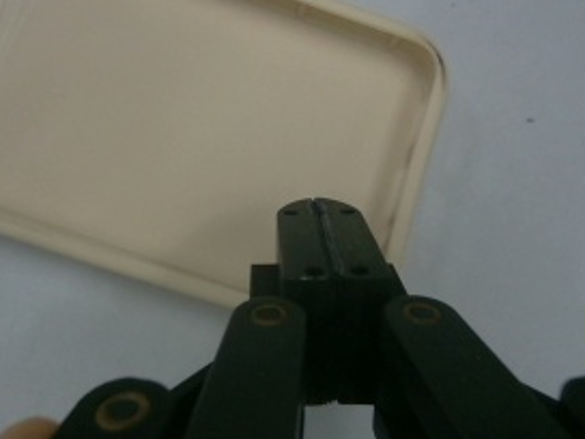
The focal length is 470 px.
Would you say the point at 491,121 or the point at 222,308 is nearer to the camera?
the point at 222,308

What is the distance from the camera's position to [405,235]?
0.123 metres

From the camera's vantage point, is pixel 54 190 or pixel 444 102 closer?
pixel 54 190

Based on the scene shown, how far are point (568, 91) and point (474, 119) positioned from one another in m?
0.034

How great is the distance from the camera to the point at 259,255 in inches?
4.55

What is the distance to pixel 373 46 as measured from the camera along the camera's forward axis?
13.3cm

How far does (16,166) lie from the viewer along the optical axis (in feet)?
0.362

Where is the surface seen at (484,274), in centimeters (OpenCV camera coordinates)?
(5.1, 1.5, 12.6)

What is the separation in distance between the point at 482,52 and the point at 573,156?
0.040 metres

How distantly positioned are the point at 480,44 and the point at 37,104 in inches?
4.91

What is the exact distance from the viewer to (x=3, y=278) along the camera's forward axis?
10.5 centimetres

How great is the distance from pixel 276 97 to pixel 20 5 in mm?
71

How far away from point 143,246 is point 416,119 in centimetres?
8.1

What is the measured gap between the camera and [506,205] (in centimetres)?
13.1

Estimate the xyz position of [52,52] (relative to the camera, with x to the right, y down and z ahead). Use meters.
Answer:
(-0.061, -0.043, 0.116)

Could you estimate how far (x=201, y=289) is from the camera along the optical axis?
0.370ft

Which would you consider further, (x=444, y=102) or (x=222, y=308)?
(x=444, y=102)

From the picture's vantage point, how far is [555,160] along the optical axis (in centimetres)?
13.6

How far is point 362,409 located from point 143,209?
0.069m

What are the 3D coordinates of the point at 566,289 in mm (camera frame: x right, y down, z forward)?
(75, 19, 129)

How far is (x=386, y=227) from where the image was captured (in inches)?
4.87
